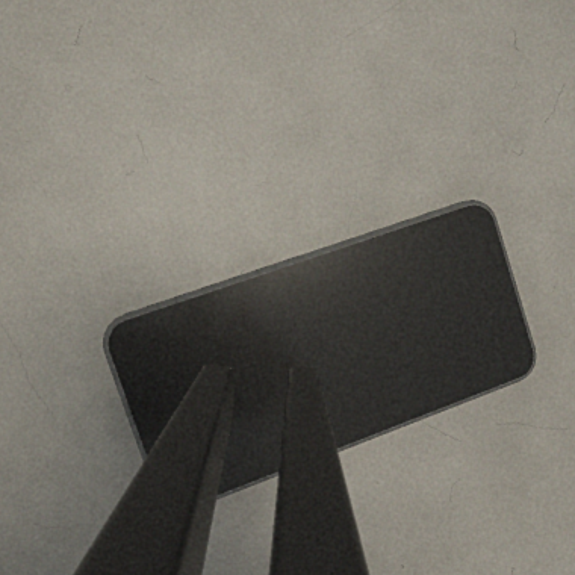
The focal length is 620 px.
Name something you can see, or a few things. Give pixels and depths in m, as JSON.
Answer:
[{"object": "phone", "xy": [344, 317], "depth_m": 0.212}]

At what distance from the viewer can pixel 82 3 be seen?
0.671 feet

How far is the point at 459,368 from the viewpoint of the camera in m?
0.218

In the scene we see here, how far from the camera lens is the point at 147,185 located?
0.210m

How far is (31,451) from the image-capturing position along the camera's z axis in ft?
0.688

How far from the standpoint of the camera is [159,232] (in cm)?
21.1

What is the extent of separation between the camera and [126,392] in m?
0.204

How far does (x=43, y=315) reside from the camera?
0.208 m

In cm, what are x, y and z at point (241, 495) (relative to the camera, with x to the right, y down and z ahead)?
(-1.6, 7.2, 21.9)

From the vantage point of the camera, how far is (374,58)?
217 mm
